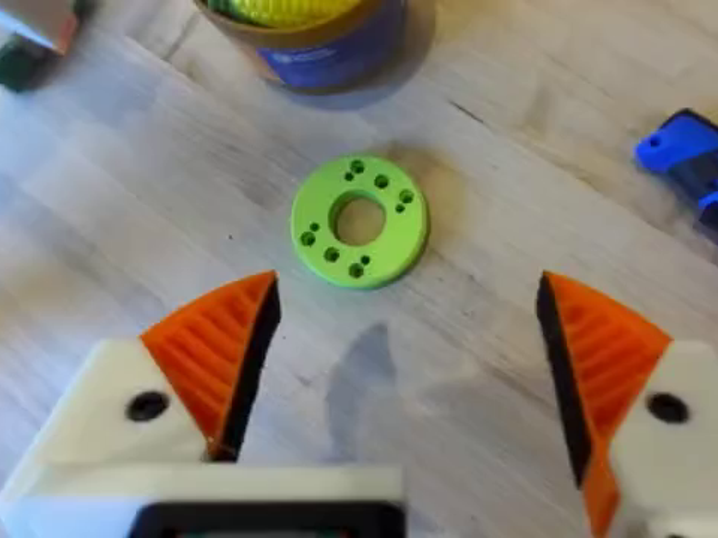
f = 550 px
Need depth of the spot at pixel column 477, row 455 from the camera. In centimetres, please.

It's roughly 33.4 cm from the lens.

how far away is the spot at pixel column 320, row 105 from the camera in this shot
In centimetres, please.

39.2 cm from the camera.

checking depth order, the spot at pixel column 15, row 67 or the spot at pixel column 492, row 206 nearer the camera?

The spot at pixel column 492, row 206, I think.

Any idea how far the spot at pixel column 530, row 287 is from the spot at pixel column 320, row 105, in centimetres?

Straight line: 19.4 cm.

